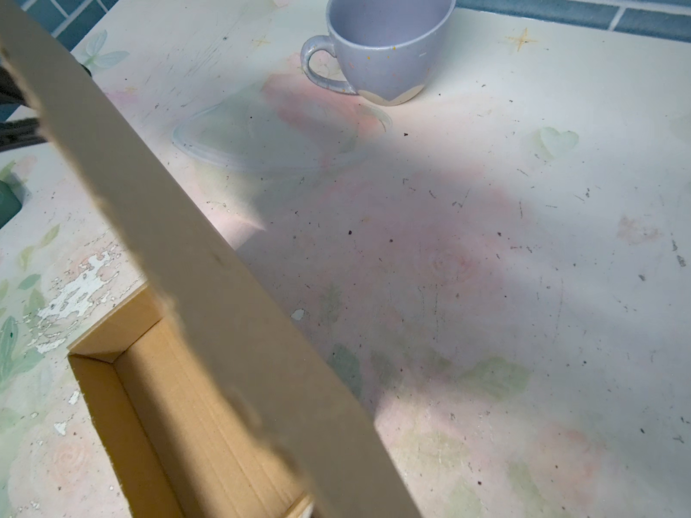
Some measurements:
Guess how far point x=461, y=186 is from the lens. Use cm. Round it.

28 centimeters

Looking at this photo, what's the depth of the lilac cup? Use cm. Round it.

26 centimeters

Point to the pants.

I don't see any pants in this image.

